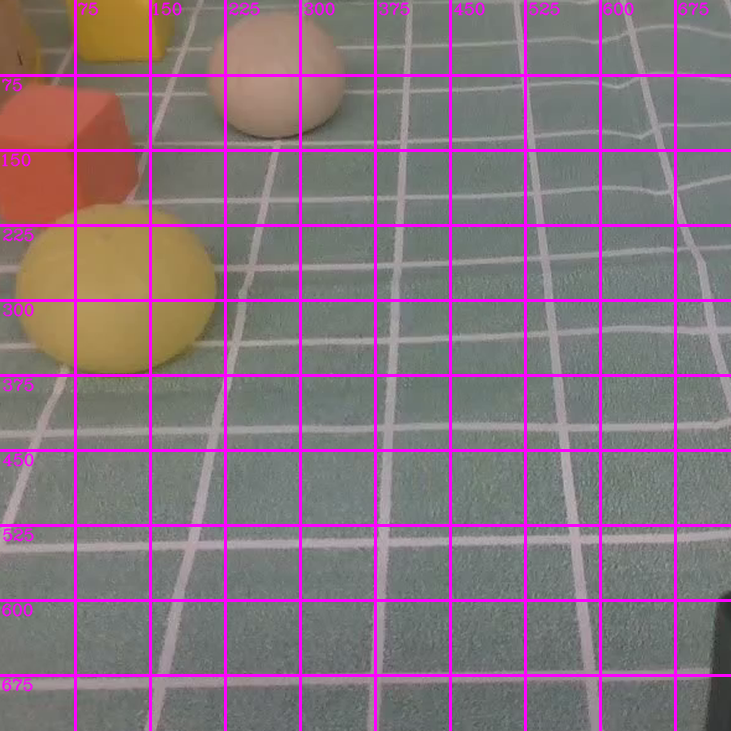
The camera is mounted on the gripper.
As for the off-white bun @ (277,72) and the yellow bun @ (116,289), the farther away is the off-white bun.
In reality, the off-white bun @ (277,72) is 51 millimeters wide.
